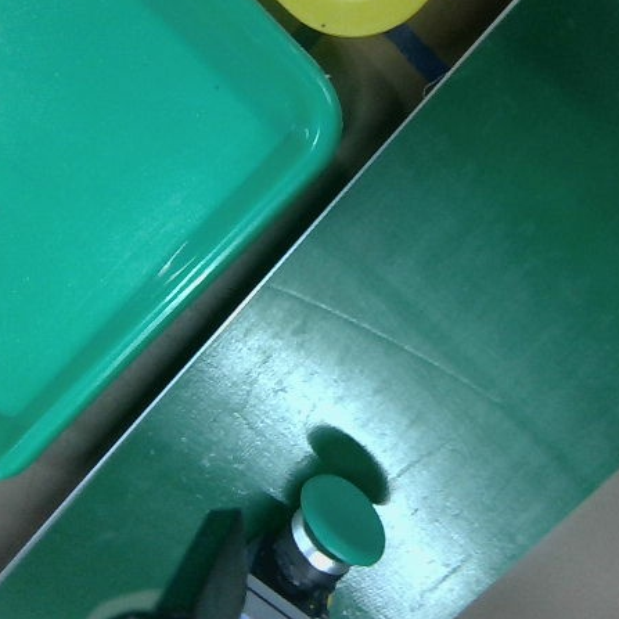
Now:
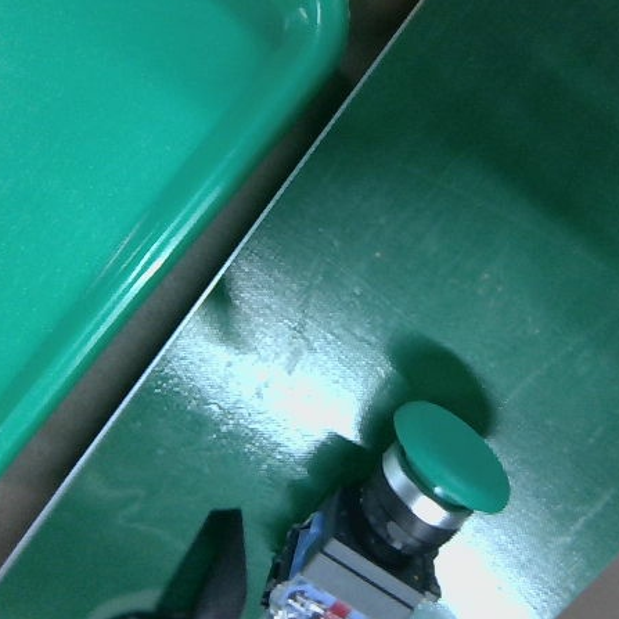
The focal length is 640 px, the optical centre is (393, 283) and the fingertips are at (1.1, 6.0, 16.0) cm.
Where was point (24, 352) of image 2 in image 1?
[63, 359]
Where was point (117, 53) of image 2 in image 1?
[157, 130]
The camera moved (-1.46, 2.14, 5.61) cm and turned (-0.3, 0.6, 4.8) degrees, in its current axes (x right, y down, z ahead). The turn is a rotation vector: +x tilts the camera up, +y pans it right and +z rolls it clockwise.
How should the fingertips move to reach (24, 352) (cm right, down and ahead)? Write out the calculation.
In image 1: (63, 359)
Lens distortion: small
Corrected for the turn = (63, 359) rotated by (0.3, -0.6, -4.8) degrees = (62, 384)
Parallax in x = 62 - 24 = 38 px
Pixels from centre = 62 - 393 = -331 px
Depth = (focal length × move right - pixels from centre × move ahead) / parallax = (640 × (-1.46) - (-331) × 5.61) / 38 = (-934.4 - (-1856.91)) / 38 = 922.51 / 38 = 24.3 cm
Right of the camera = (x - centre x) × depth / focal length = (24 - 393) × 24.3 / 640 = -14.0 cm
Down from the camera = (y - centre y) × depth / focal length = (352 - 283) × 24.3 / 640 = 2.6 cm
Offset = (right, down, depth) - fingertips = (-14.0, 2.6, 24.3) - (1.1, 6.0, 16.0) = (-15.1, -3.4, 8.3) cm
Would the fingertips close on that exact spot? no
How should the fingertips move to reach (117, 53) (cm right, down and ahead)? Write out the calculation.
In image 1: (157, 130)
Lens distortion: small
Corrected for the turn = (157, 130) rotated by (0.3, -0.6, -4.8) degrees = (137, 147)
Parallax in y = 147 - 53 = 94 px
Pixels from centre = 147 - 283 = -136 px
Depth = (focal length × move down - pixels from centre × move ahead) / parallax = (640 × 2.14 - (-136) × 5.61) / 94 = (1369.6 - (-762.96)) / 94 = 2132.56 / 94 = 22.7 cm
Right of the camera = (x - centre x) × depth / focal length = (117 - 393) × 22.7 / 640 = -9.8 cm
Down from the camera = (y - centre y) × depth / focal length = (53 - 283) × 22.7 / 640 = -8.2 cm
Offset = (right, down, depth) - fingertips = (-9.8, -8.2, 22.7) - (1.1, 6.0, 16.0) = (-10.9, -14.2, 6.7) cm
Would the fingertips close on that exact spot? no
